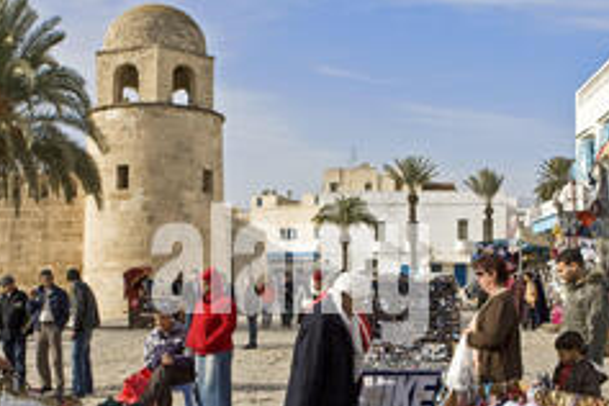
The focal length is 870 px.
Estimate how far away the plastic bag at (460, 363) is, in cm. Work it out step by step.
Endpoints: (466, 336), (447, 389)
True span ≈ 33.9 cm
Apparent span = sqrt((466 - 447)^2 + (389 - 336)^2) = 56 px
Depth = focal length * true span / apparent span = 870 * 33.9 / 56 = 526.7 cm
